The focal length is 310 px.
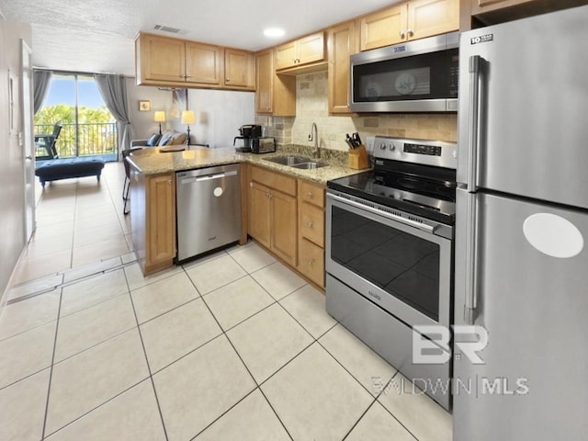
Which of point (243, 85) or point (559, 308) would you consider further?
point (243, 85)

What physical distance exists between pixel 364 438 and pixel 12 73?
12.3ft

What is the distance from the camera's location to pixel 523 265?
0.99 meters

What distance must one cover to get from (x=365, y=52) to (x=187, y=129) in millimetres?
6876

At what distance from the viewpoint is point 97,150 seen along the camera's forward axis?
925 centimetres

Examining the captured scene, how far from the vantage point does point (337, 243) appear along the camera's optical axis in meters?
2.03

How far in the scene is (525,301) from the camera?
3.27 feet

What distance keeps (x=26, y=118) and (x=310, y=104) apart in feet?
9.90

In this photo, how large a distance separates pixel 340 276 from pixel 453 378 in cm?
84

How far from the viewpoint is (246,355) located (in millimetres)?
1835

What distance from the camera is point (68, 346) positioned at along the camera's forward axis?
1876 millimetres

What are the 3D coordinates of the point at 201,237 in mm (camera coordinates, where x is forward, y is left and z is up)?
(2996, 895, -165)

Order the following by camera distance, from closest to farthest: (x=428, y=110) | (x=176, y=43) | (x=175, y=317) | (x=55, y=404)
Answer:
1. (x=55, y=404)
2. (x=428, y=110)
3. (x=175, y=317)
4. (x=176, y=43)

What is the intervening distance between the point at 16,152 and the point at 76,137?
720cm

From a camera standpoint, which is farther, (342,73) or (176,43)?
(176,43)

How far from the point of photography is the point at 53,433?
4.45ft

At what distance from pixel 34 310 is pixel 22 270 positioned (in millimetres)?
835

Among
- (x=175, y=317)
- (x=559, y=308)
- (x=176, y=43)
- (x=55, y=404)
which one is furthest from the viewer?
(x=176, y=43)

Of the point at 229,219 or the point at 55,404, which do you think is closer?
the point at 55,404

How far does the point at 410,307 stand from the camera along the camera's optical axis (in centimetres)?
157

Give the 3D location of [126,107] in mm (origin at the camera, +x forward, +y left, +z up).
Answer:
(8922, 4842, 3277)

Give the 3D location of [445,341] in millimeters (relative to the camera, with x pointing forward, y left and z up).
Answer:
(1428, -698, -558)

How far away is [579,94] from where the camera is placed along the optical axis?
2.71 ft
